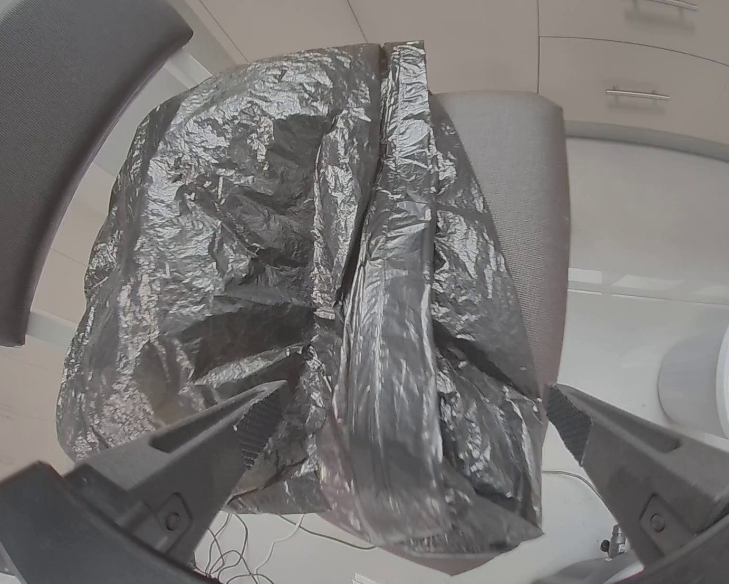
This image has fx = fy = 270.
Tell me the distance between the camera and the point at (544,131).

roughly 6.2 inches

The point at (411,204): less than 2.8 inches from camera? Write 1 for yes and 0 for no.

0

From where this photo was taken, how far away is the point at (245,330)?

roughly 4.9 inches

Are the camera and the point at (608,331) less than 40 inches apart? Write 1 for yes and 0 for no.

1

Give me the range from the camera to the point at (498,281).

roughly 5.0 inches

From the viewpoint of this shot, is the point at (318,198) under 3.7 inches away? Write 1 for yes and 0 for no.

0

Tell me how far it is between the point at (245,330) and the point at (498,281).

roughly 4.9 inches

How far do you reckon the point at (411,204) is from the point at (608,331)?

roughly 22.8 inches

